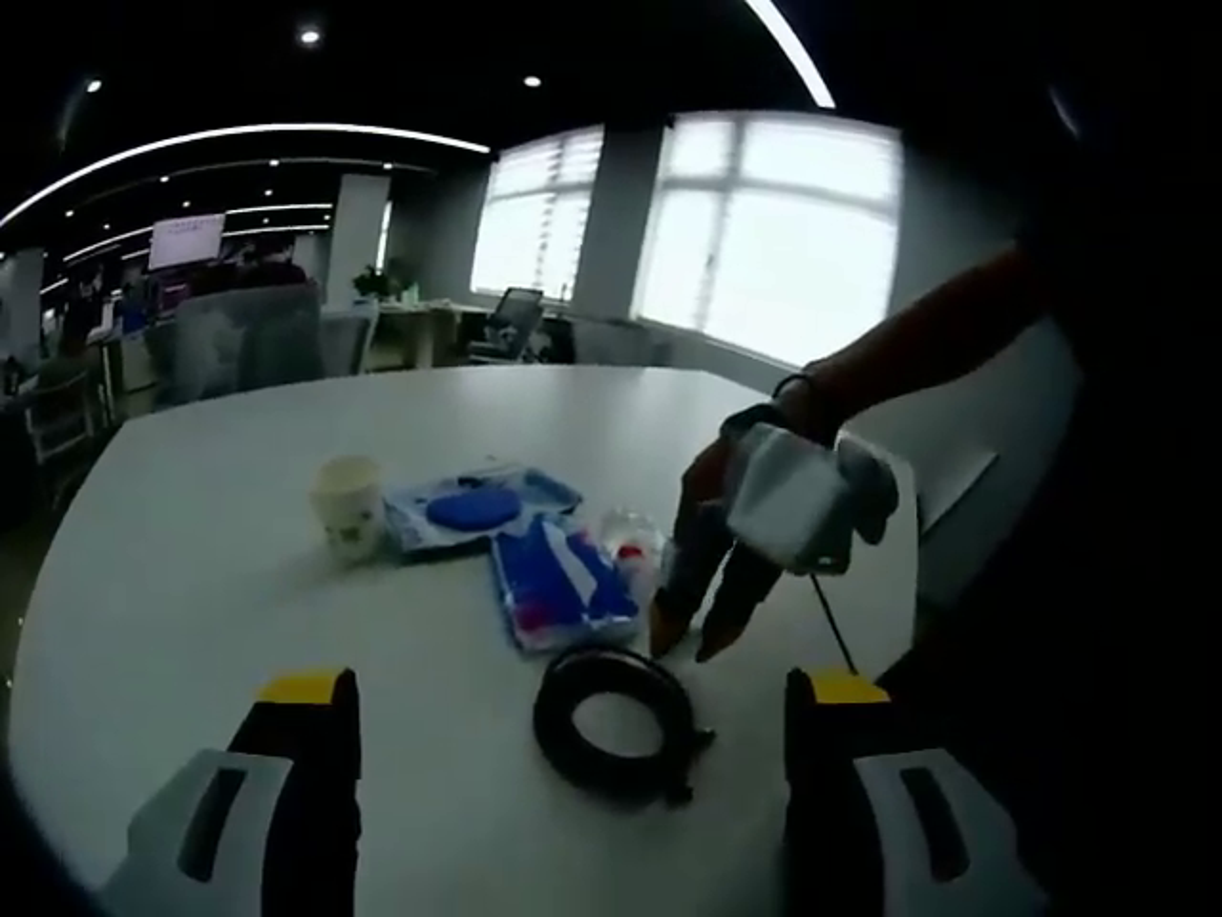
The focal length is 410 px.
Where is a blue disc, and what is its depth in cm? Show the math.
Location: (485, 507)
Opposite edges: (426, 509), (520, 509)
Apparent size = 520 − 426 = 94 px
True size ≈ 10.3 cm
Depth = focal length × true size ÷ apparent size = 410 × 10.3 ÷ 94 = 44.9 cm
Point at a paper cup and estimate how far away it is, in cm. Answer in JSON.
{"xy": [346, 497], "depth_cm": 29.4}
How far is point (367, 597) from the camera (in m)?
0.301
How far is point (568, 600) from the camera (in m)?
0.311
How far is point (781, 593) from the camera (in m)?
0.393
